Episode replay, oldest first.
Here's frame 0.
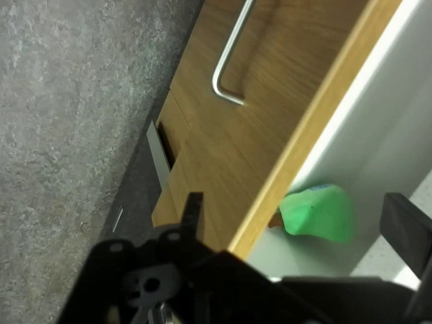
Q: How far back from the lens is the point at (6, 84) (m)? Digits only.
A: 0.894
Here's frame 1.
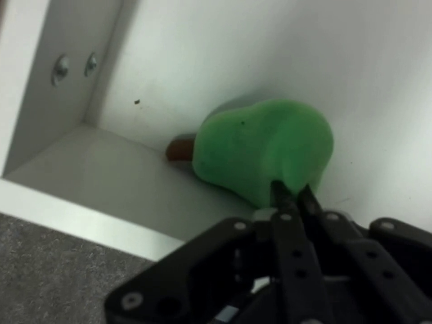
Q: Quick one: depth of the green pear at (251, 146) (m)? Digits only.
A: 0.171
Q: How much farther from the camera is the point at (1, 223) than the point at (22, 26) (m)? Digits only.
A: 0.883
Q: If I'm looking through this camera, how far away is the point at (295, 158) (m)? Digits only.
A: 0.159
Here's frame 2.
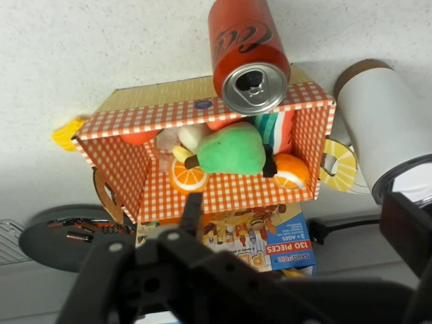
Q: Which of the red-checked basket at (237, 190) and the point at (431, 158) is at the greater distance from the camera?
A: red-checked basket at (237, 190)
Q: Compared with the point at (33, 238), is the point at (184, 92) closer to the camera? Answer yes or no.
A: Yes.
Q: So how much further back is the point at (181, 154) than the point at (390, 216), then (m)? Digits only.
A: 0.275
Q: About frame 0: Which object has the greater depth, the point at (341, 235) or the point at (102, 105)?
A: point at (102, 105)
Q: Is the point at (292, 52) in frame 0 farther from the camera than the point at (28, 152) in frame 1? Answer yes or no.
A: Yes.
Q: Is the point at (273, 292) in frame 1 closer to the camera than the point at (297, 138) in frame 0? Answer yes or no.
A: Yes.
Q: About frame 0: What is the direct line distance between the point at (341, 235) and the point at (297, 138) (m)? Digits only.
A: 0.197
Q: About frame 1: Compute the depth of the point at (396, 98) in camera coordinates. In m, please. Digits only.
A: 0.215
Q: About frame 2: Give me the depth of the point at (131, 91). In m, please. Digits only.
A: 0.398
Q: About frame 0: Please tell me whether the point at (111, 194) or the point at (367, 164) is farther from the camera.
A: point at (111, 194)
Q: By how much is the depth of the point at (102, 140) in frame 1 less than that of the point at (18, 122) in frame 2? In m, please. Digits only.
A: 0.258
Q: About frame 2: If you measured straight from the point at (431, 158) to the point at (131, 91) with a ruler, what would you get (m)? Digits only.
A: 0.322
